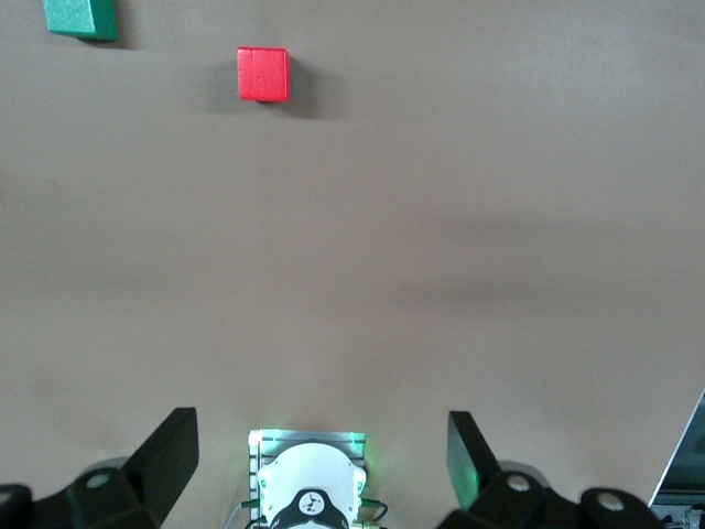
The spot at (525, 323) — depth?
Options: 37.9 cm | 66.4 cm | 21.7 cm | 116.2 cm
66.4 cm
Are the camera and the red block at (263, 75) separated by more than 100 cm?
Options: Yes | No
No
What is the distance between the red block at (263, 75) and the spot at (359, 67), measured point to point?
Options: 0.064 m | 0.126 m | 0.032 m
0.126 m
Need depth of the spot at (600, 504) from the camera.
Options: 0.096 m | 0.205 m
0.096 m
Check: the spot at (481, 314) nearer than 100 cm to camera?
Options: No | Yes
Yes
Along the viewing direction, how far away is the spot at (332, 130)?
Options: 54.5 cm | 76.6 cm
54.5 cm
